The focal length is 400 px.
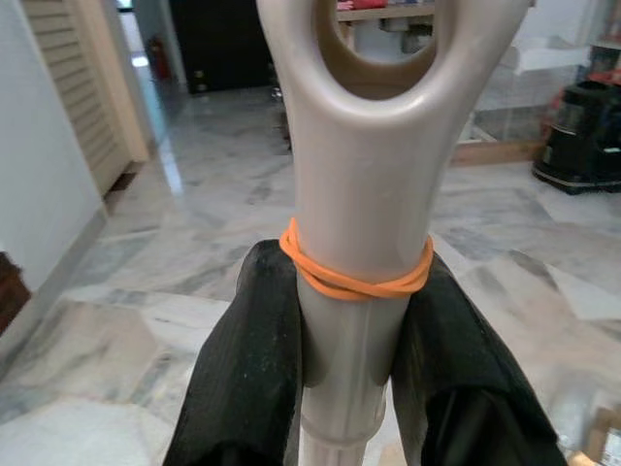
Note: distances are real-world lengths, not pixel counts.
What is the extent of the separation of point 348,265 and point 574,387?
105.4 cm

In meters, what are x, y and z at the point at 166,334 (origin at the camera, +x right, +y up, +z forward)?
(-0.408, -0.282, 1.095)

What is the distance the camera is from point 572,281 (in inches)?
45.94

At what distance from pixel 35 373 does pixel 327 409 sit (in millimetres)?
1211

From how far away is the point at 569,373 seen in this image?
0.91m

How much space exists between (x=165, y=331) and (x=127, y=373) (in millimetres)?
146

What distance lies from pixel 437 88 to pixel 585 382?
1.07 metres

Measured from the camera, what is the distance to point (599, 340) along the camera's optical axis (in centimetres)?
98.0

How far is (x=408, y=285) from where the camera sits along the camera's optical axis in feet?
0.21

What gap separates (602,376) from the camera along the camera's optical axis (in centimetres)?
89.8

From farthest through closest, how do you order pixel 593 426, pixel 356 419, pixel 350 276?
pixel 593 426, pixel 356 419, pixel 350 276

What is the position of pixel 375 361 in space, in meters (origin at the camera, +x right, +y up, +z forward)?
(0.012, -0.025, 0.077)

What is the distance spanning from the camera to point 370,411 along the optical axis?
0.09 metres

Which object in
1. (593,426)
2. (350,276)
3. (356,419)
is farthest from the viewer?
(593,426)

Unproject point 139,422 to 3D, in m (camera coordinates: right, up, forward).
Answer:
(-0.392, -0.427, 0.886)

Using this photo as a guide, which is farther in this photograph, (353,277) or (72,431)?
(72,431)

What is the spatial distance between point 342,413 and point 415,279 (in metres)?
0.04

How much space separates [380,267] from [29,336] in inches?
53.34

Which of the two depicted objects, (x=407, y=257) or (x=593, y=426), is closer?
(x=407, y=257)

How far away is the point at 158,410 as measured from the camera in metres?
0.91

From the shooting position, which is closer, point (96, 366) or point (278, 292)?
point (278, 292)

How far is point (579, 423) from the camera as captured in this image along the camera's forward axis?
2.555 ft

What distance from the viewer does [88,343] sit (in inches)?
42.76
